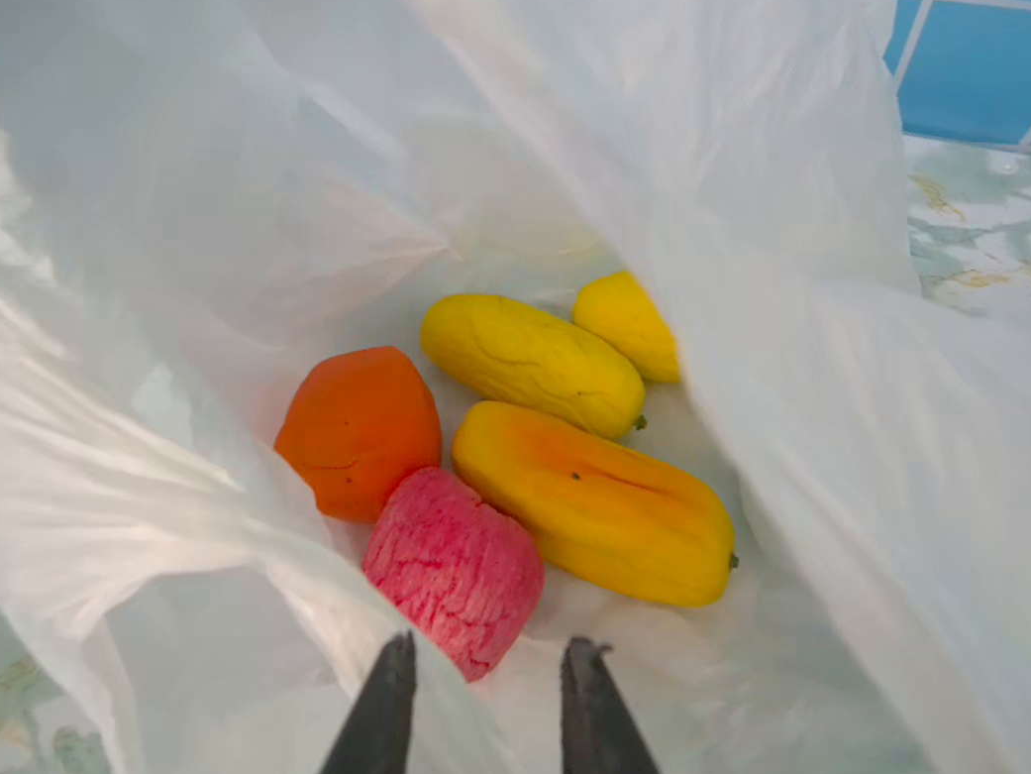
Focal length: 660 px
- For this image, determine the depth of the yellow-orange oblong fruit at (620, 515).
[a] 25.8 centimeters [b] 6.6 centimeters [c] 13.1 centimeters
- [a]
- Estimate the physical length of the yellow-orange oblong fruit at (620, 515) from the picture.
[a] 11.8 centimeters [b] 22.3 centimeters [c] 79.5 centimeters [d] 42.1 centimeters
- [a]
